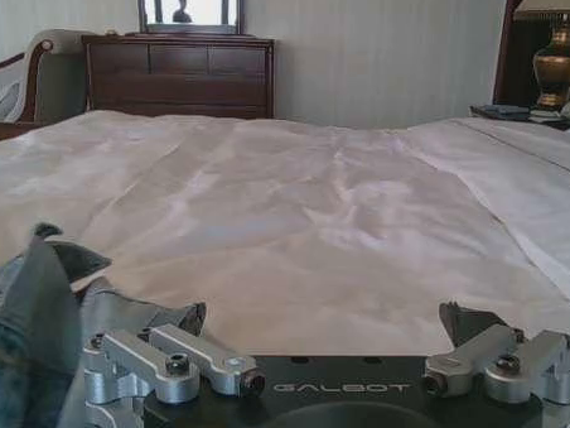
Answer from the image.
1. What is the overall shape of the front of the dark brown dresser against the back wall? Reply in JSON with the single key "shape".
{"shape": "rectangular"}
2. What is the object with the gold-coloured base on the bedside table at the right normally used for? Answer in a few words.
Lighting the room
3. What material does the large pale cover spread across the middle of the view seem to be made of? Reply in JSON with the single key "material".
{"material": "fabric"}
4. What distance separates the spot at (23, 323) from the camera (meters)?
The spot at (23, 323) sits 0.34 m from the camera.
